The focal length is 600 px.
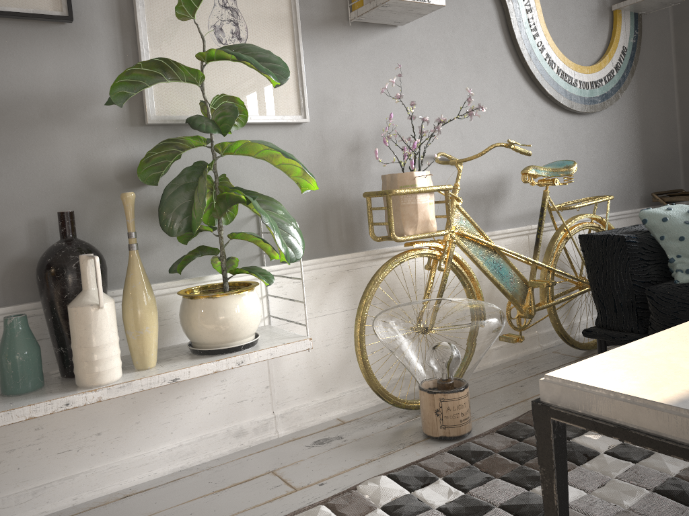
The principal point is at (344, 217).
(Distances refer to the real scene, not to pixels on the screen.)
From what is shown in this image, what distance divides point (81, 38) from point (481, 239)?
1.58 meters

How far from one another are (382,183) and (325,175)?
0.71 feet

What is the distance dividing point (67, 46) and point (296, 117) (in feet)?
2.50

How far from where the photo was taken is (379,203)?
2356 millimetres

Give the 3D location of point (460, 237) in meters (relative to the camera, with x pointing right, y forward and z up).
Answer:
(0.45, 2.32, -0.08)

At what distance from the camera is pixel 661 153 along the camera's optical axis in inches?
137

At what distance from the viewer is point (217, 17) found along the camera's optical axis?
1976 mm

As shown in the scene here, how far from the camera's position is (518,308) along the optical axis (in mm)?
2495

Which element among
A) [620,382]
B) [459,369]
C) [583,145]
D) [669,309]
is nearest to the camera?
[620,382]

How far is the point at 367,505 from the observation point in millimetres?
1535

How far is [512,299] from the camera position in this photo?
247 cm

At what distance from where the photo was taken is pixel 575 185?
304 cm

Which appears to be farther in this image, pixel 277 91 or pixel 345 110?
pixel 345 110

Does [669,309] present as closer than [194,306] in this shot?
No

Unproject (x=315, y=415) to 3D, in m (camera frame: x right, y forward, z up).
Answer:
(-0.10, 2.16, -0.72)

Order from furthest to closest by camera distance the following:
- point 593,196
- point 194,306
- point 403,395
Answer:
1. point 593,196
2. point 403,395
3. point 194,306

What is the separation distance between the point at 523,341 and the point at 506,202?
0.66 metres

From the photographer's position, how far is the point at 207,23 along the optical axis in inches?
77.0

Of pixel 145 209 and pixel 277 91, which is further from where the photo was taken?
pixel 277 91

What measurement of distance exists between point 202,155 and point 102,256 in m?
0.48

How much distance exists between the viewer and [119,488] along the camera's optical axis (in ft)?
5.82

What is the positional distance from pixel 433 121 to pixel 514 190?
57cm

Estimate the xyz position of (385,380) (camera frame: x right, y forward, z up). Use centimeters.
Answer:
(16, 234, -64)
